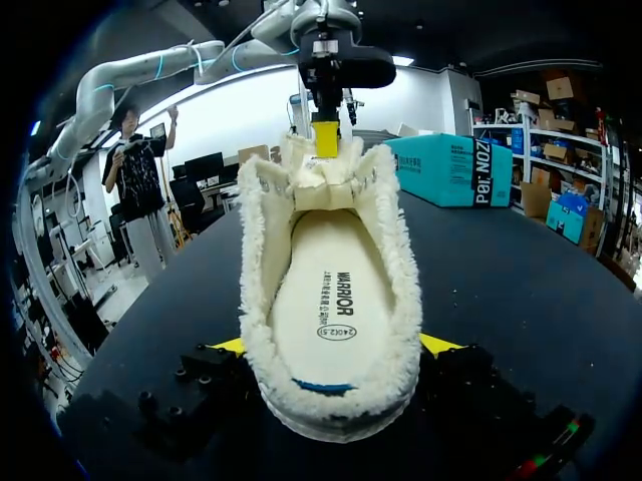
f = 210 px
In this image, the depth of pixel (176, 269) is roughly 22.7 centimeters.
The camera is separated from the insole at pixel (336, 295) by 10.6 centimeters.
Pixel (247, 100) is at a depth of 233.9 centimeters.
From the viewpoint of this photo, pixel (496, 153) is 31.6 centimeters away.
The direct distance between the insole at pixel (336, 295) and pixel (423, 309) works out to 7.2 centimeters.
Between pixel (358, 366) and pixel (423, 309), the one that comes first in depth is pixel (358, 366).
